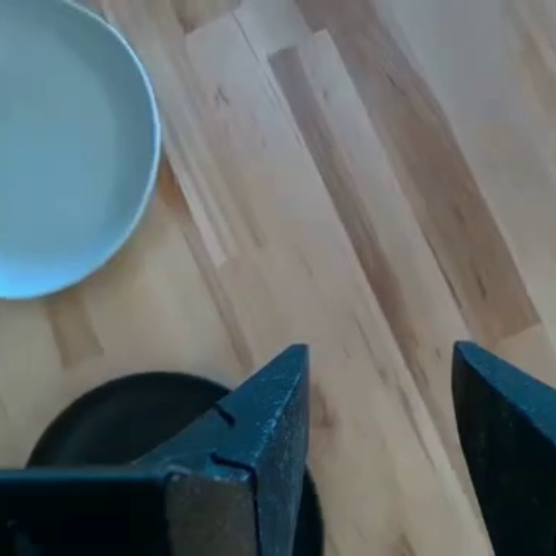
Does the TCP fall short of the pale plate at pixel (16, 147) after 60cm along its heading? Format: JSON
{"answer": false}
How far apart are the fingertips and the black plate at pixel (127, 417) (cm)? Format: JSON
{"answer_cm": 26.7}
Is the pale plate at pixel (16, 147) further left than the gripper is? Format: JSON
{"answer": true}
how much up/down does the arm need to go, in the end effector's frame, to face the pale plate at pixel (16, 147) straight on
[cm] Format: JSON Positive means down.
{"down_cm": -2.1}
